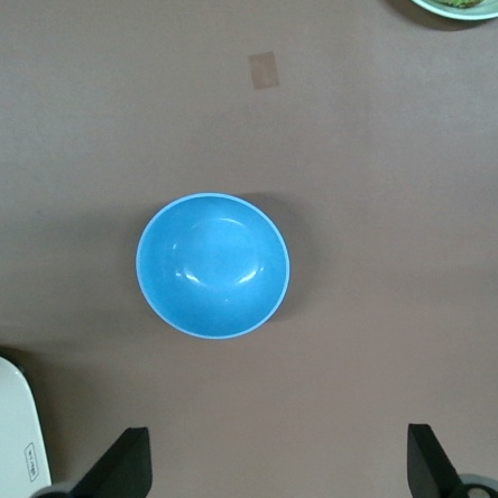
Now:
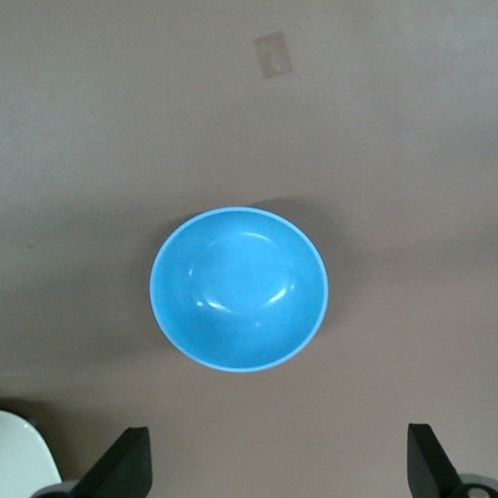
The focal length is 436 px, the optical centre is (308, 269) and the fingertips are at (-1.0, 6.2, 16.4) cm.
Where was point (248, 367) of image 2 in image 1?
[215, 335]
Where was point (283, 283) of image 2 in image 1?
[254, 266]
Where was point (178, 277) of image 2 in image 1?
[162, 251]
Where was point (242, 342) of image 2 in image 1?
[212, 313]
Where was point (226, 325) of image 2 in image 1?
[199, 297]
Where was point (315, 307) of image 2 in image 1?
[277, 288]
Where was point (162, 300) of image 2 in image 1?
[146, 269]
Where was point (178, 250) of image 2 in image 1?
[164, 227]
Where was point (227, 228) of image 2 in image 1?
[208, 212]
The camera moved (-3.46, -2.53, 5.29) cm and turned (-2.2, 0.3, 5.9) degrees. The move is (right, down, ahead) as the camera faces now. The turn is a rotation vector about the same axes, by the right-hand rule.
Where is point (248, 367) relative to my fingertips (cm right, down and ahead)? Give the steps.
In image 1: (215, 335)
Lens distortion: small
Corrected for the turn = (215, 335) rotated by (2.2, -0.3, -5.9) degrees = (220, 327)
Parallax in y = 327 - 367 = -40 px
Pixels from centre = 327 - 269 = 58 px
Depth = (focal length * move down - pixels from centre * move ahead) / parallax = (436 * (-2.53) - 58 * 5.29) / (-40) = (-1103.08 - 306.82) / (-40) = -1409.9 / (-40) = 35.2 cm
Right of the camera = (x - centre x) * depth / focal length = (248 - 308) * 35.2 / 436 = -4.8 cm
Down from the camera = (y - centre y) * depth / focal length = (367 - 269) * 35.2 / 436 = 7.9 cm
Offset = (right, down, depth) - fingertips = (-4.8, 7.9, 35.2) - (-1.0, 6.2, 16.4) = (-3.8, 1.7, 18.8) cm
Between the fingers? no
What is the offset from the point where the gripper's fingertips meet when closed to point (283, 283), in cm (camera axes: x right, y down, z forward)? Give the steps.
In image 1: (254, 266)
Lens distortion: small
Corrected for the turn = (254, 266) rotated by (2.2, -0.3, -5.9) degrees = (251, 255)
Parallax in x = 251 - 283 = -32 px
Pixels from centre = 251 - 308 = -57 px
Depth = (focal length * move right - pixels from centre * move ahead) / parallax = (436 * (-3.46) - (-57) * 5.29) / (-32) = (-1508.56 - (-301.53)) / (-32) = -1207.03 / (-32) = 37.7 cm
Right of the camera = (x - centre x) * depth / focal length = (283 - 308) * 37.7 / 436 = -2.2 cm
Down from the camera = (y - centre y) * depth / focal length = (283 - 269) * 37.7 / 436 = 1.2 cm
Offset = (right, down, depth) - fingertips = (-2.2, 1.2, 37.7) - (-1.0, 6.2, 16.4) = (-1.2, -5.0, 21.3) cm
Between the fingers? no
